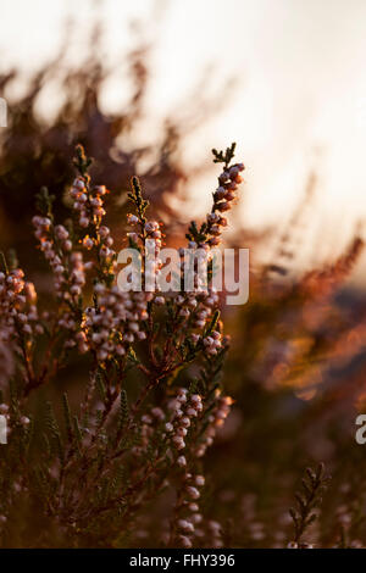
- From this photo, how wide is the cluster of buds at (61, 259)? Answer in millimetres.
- 11 mm
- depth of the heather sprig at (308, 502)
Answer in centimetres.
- 31.0 cm
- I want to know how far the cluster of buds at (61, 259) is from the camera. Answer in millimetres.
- 287 mm
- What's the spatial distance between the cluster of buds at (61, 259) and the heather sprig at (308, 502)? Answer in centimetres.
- 12.9 cm
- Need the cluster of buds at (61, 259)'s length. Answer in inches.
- 1.2 in
